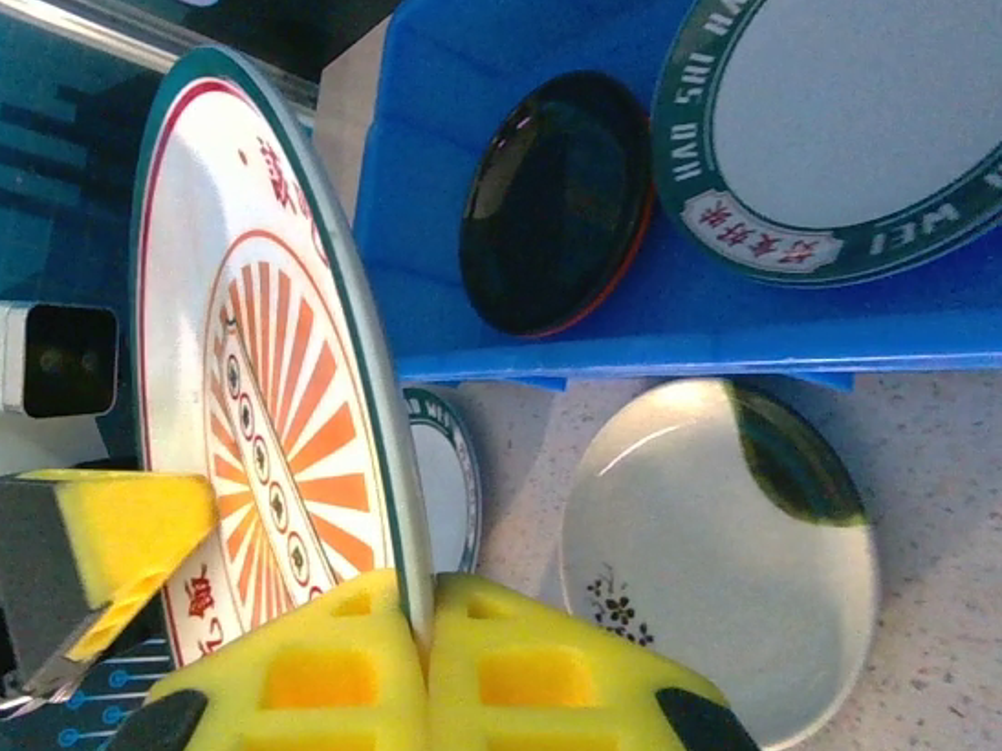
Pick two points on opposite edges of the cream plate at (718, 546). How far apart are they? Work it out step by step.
Real size ≈ 14.4 cm
Edge pixels: (590, 445), (869, 646)
Apparent size = sqrt((869 - 590)^2 + (646 - 445)^2) = 344 px
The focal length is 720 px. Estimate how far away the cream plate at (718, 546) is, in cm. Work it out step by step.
Distance from the camera = focal length * real size / apparent size = 720 * 14.4 / 344 = 30.1 cm
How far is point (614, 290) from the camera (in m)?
0.38
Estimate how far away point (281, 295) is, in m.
0.14
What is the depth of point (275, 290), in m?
0.14
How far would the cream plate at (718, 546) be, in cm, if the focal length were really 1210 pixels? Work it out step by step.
Distance from the camera = focal length * real size / apparent size = 1210 * 14.4 / 344 = 50.7 cm
